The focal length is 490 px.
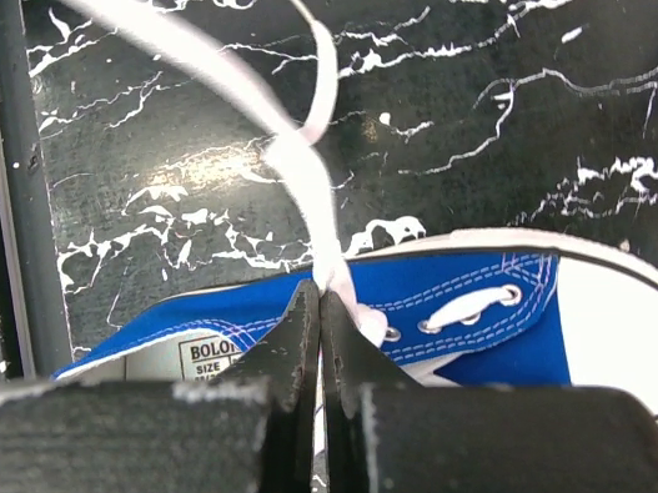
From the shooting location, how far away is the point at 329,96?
0.818 feet

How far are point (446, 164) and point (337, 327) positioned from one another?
15.2 centimetres

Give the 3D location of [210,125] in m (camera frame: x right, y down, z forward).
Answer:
(-0.064, -0.065, 0.261)

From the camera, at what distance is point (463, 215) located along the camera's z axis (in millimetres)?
235

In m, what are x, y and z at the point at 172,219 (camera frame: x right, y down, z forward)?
(-0.084, -0.015, 0.263)

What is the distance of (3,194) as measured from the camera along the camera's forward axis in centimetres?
28.9

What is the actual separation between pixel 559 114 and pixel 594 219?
0.170 feet

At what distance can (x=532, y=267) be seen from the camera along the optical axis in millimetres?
195

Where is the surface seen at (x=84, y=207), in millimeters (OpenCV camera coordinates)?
(-138, -22, 273)

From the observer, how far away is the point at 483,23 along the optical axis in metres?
0.24

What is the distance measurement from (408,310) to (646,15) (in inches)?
6.96

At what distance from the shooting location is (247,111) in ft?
0.84

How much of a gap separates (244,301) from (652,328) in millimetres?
160

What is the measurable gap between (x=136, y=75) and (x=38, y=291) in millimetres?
137

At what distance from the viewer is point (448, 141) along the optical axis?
0.24 m

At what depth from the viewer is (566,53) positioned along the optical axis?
22.9 centimetres

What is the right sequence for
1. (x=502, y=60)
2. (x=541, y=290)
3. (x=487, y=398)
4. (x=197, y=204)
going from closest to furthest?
(x=487, y=398)
(x=541, y=290)
(x=502, y=60)
(x=197, y=204)

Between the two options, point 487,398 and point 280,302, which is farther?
point 280,302

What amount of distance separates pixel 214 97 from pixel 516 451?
0.26 m

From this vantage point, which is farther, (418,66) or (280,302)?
(418,66)

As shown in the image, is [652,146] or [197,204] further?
[197,204]

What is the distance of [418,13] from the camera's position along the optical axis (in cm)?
24.2

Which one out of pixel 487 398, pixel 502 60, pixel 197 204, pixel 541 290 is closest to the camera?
pixel 487 398
